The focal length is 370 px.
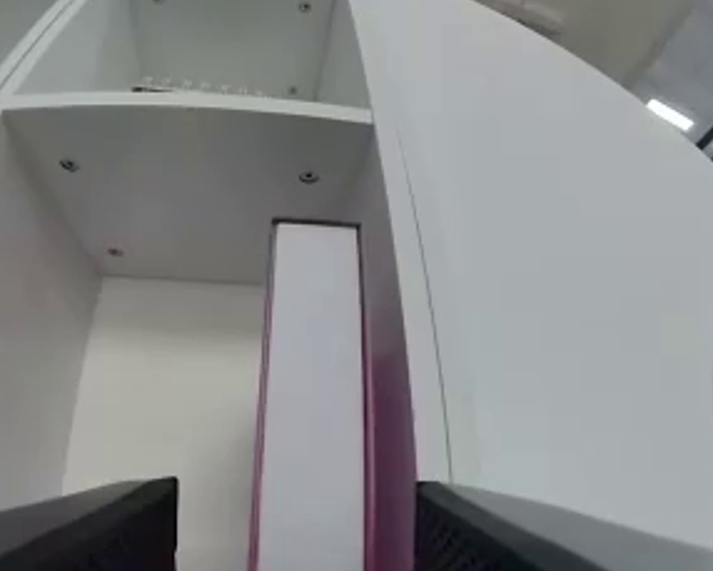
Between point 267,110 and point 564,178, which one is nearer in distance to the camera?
point 267,110

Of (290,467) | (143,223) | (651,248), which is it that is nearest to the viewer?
(290,467)

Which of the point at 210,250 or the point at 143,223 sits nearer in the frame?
the point at 143,223

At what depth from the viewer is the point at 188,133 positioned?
0.227 meters

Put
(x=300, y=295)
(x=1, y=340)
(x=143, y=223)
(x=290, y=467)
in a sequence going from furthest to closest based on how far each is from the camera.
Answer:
(x=143, y=223), (x=1, y=340), (x=300, y=295), (x=290, y=467)

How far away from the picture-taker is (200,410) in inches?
13.36

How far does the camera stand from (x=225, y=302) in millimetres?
399

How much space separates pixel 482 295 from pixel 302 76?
1.273 feet

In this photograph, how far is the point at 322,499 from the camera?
0.087 metres

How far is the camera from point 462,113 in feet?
2.231

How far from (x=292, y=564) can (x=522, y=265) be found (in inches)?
21.03

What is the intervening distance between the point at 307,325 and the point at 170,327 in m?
0.322

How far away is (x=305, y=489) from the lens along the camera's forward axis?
87 millimetres

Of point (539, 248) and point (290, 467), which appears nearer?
point (290, 467)

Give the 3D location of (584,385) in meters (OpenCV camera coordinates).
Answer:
(0.313, 0.131, 0.476)

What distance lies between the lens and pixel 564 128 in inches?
30.41

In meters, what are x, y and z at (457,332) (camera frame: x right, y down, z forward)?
(0.047, 0.022, 0.175)

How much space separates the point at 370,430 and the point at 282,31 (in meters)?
0.506

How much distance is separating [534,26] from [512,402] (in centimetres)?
427.5

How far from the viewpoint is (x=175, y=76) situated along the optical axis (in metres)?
0.463

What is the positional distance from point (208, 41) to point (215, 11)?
1.76 inches

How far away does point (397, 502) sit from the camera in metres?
0.148

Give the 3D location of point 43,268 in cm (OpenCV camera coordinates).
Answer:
(-25.7, -1.8, 25.0)
